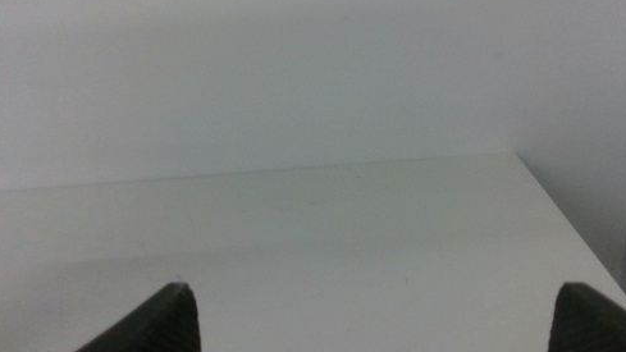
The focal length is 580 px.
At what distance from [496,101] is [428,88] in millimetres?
80

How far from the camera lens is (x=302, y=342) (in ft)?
1.300

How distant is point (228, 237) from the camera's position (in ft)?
1.770

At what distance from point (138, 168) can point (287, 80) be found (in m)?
0.196

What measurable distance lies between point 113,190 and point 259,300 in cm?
29.0

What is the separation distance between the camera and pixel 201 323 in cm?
42.7

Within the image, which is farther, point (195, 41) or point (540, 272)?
point (195, 41)

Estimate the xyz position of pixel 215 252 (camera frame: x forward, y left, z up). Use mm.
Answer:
(517, 86, -68)

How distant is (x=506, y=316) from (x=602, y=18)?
0.377 meters

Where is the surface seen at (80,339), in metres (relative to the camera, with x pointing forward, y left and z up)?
(0.424, 0.167, -0.117)

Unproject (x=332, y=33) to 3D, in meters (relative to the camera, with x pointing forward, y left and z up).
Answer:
(0.606, -0.020, 0.149)

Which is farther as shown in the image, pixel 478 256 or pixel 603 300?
pixel 478 256

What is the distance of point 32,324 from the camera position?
44.7 centimetres

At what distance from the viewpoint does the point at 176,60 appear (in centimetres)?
61.3

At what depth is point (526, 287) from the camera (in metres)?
0.428

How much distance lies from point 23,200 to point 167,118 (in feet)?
0.605

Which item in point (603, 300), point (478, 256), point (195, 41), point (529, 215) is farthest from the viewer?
point (195, 41)

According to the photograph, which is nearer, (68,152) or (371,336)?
(371,336)

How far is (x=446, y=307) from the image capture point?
0.415 meters

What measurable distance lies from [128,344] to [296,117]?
56.1cm

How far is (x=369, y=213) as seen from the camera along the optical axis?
55.6cm

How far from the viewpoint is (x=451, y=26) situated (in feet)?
1.985

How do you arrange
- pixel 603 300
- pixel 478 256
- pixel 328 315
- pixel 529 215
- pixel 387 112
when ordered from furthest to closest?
pixel 387 112, pixel 529 215, pixel 478 256, pixel 328 315, pixel 603 300
